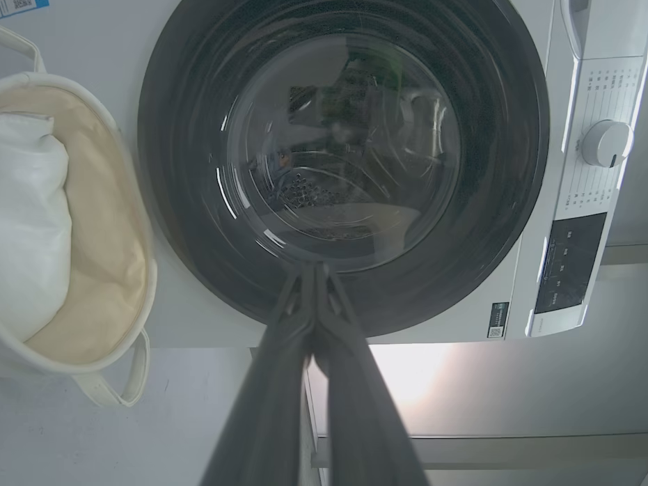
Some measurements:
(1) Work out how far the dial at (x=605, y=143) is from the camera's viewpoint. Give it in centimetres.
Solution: 39.0
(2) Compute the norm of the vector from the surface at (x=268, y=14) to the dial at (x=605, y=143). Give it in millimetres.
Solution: 411
